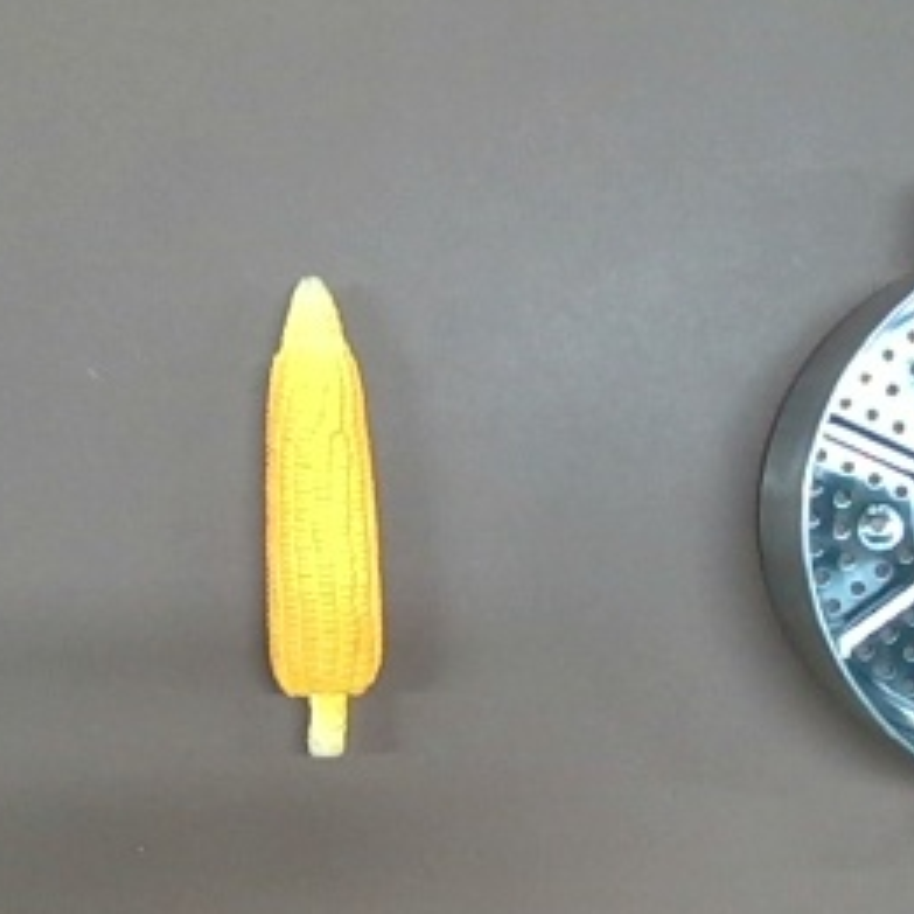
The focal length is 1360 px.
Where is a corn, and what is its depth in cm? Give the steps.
Position in the image: (323, 548)
Edges: (323, 285), (323, 754)
Size in the image = 754 - 285 = 469 px
Real size ≈ 21.0 cm
Distance = focal length · real size / size in the image = 1360 · 21.0 / 469 = 60.9 cm
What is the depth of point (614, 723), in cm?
62.8
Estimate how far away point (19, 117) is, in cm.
59.8
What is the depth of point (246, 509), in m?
0.618
